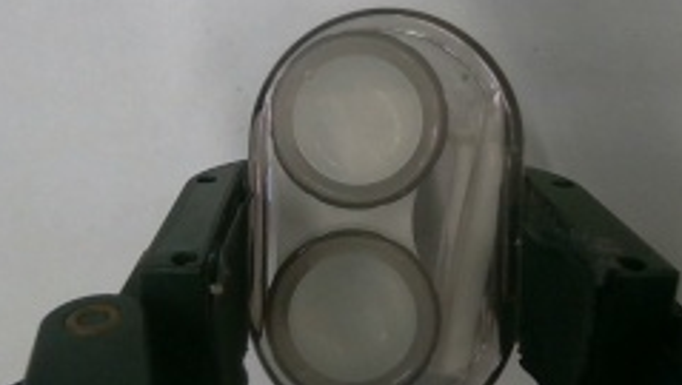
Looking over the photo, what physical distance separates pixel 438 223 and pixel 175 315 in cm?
3.3

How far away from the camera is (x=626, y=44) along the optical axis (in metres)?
0.128

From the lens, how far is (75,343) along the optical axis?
0.063m

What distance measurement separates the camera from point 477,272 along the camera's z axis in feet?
0.262

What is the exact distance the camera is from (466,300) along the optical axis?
79 millimetres

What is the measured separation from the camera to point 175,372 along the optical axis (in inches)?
2.86

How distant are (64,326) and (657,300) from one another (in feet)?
0.211

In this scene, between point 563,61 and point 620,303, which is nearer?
point 620,303

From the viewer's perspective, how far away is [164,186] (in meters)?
0.126

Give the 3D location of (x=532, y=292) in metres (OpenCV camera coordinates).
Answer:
(0.025, 0.013, 0.083)

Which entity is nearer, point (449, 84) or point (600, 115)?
point (449, 84)

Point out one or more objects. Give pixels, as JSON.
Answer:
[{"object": "clear case", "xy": [383, 223]}]

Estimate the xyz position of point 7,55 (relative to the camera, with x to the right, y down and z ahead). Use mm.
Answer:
(-69, -28, 125)

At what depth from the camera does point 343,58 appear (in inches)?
3.01

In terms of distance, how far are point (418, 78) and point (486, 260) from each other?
0.025 m

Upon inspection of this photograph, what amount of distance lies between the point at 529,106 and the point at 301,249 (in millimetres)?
70

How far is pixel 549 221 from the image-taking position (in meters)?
0.082
